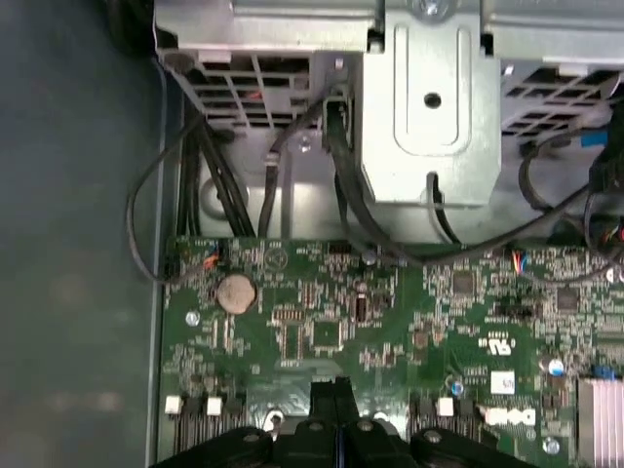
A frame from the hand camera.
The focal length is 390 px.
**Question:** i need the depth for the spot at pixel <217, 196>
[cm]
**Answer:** 23 centimetres

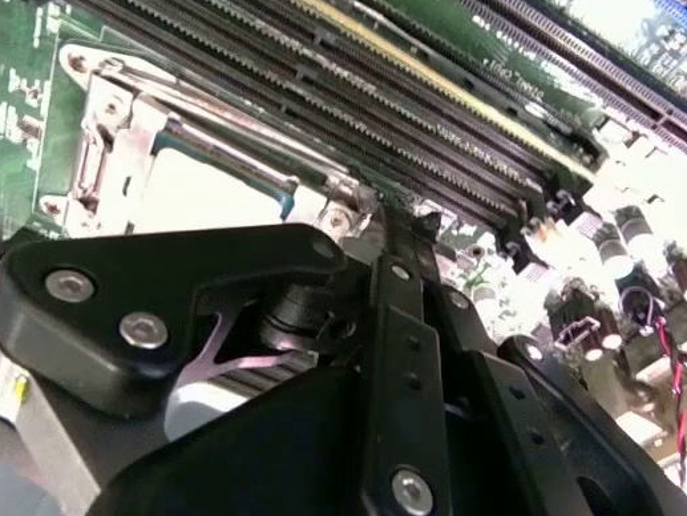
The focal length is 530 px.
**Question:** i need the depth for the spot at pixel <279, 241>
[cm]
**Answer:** 10 centimetres

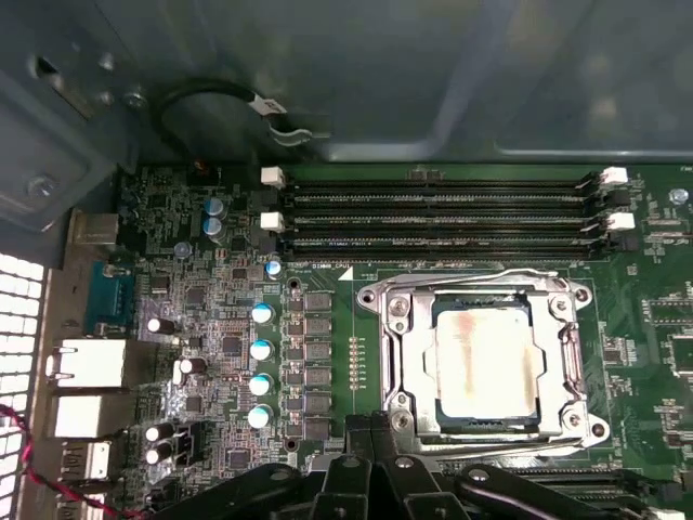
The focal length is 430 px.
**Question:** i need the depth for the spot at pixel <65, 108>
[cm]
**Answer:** 12 centimetres

